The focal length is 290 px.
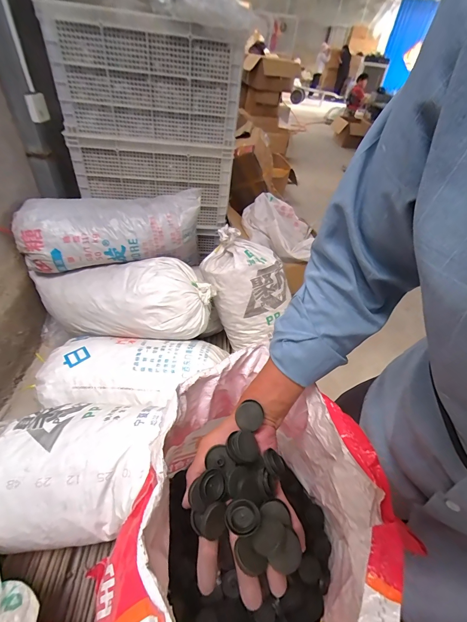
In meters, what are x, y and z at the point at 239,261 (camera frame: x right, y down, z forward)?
(0.025, -0.200, 1.167)

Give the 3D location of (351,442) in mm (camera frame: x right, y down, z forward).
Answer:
(135, 150, 328)

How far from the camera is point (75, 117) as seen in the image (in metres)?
1.288

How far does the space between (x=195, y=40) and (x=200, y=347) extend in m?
1.191

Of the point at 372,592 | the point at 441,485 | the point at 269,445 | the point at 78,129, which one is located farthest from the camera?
the point at 78,129

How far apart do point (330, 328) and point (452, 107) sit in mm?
220

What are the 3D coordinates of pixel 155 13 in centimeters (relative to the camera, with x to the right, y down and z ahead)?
(-28.6, -109.5, 105.7)

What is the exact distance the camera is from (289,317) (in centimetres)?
36.8

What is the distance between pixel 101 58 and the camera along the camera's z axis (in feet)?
3.791

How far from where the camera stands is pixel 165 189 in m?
1.455

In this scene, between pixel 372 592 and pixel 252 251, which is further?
pixel 252 251

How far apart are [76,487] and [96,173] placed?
1.338 metres

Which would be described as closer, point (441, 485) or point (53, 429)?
point (441, 485)

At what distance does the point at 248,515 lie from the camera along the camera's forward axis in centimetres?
28.3

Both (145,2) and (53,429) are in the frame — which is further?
(145,2)

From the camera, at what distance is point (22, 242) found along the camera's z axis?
1165 millimetres

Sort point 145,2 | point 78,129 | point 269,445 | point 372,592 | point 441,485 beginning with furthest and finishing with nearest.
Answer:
point 78,129 > point 145,2 > point 269,445 > point 441,485 > point 372,592

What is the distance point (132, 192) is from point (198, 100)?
1.703ft

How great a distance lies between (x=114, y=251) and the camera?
121.1 cm

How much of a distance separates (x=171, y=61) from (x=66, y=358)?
1.234m

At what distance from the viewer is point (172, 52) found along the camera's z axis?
1124 millimetres

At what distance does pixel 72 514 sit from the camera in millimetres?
718

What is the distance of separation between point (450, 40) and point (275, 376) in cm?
31.6
